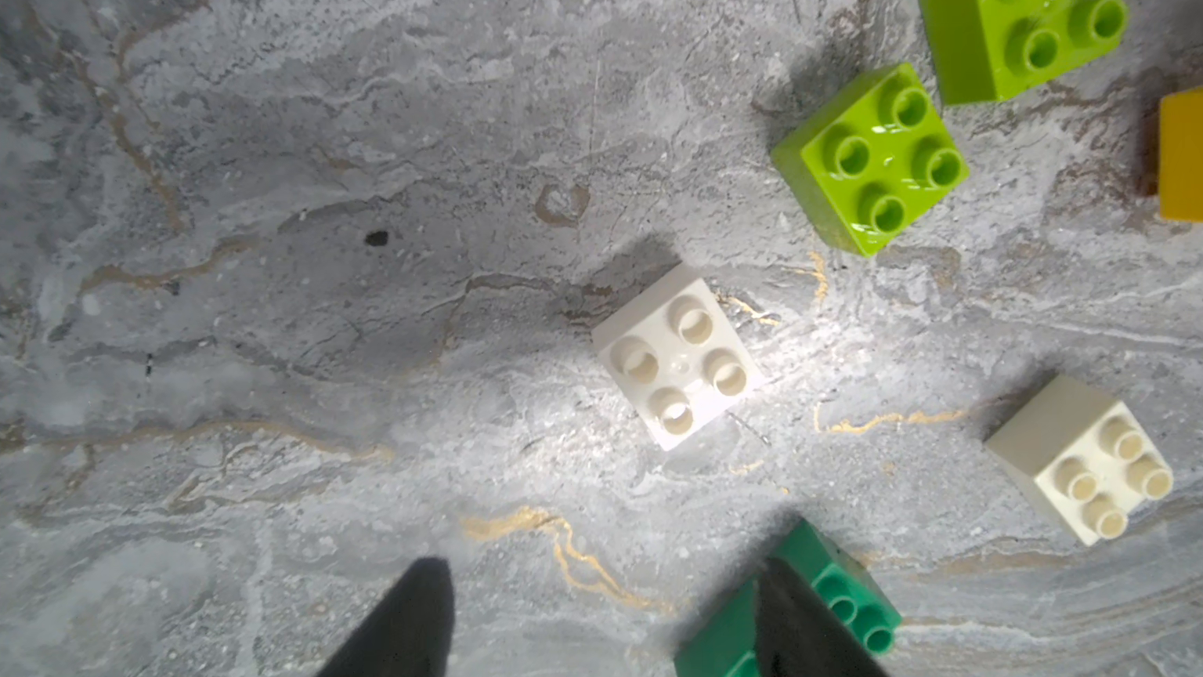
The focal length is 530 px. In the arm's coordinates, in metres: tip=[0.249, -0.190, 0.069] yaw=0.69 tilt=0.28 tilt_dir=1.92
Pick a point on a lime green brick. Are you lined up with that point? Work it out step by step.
Lime green brick: at (1024, 12)
Where the gripper would land: (586, 435)
Offset right in the image ≈ 0.102 m
Offset up in the image ≈ 0.104 m
Image right, in the arm's axes = (cos(yaw), sin(yaw)) = (cos(0.69), sin(0.69)) = (0.771, 0.637)
Image up, in the arm's axes = (-sin(yaw), cos(yaw)) = (-0.637, 0.771)
Move = offset right × image right + offset up × image up = 0.102 × (0.771, 0.637) + 0.104 × (-0.637, 0.771) = (0.012, 0.145) m
Target = tip + move = (0.249, -0.190) + (0.012, 0.145) = (0.261, -0.045) m
Distance to move = √(0.012² + 0.145²) = 0.145 m
Lined up (within 0.02 m)? 0.145 ≥ 0.02, so no
